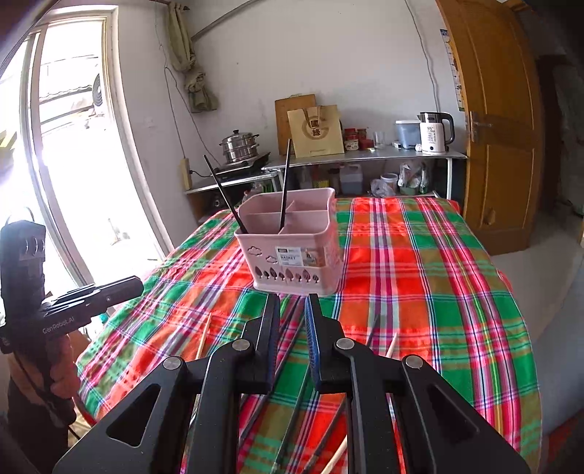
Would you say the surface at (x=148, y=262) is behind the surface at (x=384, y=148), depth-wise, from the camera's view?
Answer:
yep
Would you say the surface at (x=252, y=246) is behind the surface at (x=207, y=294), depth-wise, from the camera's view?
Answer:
nope
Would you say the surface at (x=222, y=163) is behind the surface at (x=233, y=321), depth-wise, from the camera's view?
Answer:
yep
